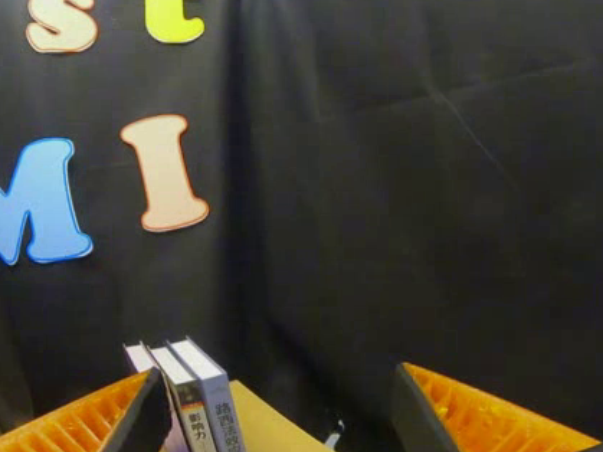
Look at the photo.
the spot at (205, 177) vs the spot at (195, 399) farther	The spot at (205, 177)
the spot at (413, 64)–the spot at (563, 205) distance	16.3 in
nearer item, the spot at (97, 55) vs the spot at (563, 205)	The spot at (563, 205)
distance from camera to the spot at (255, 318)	44.4 in
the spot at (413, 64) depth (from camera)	31.8 in
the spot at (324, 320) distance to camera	39.4 in
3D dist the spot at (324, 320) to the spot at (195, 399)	19.4 in
